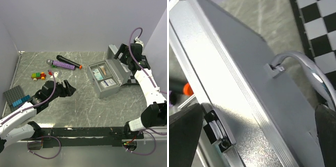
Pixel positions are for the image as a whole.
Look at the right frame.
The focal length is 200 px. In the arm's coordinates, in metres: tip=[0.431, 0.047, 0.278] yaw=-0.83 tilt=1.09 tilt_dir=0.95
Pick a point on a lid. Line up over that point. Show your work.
Lid: at (252, 115)
Going straight down, the gripper lands at: (258, 108)
Error right in the image ≈ 0.003 m
Error up in the image ≈ -0.006 m
Image right, in the arm's axes = (cos(yaw), sin(yaw)) = (cos(-0.83), sin(-0.83)) = (0.675, -0.738)
Image up, in the arm's axes = (-sin(yaw), cos(yaw)) = (0.738, 0.675)
Move = error right * image right + error up * image up = 0.003 * (0.675, -0.738) + (-0.006) * (0.738, 0.675) = (-0.002, -0.006) m
Target = tip + move = (0.431, 0.047) + (-0.002, -0.006) = (0.429, 0.041) m
Distance to move = sqrt((-0.002)^2 + (-0.006)^2) = 0.006 m
Lined up already (within 0.02 m)? 0.006 < 0.02, so yes
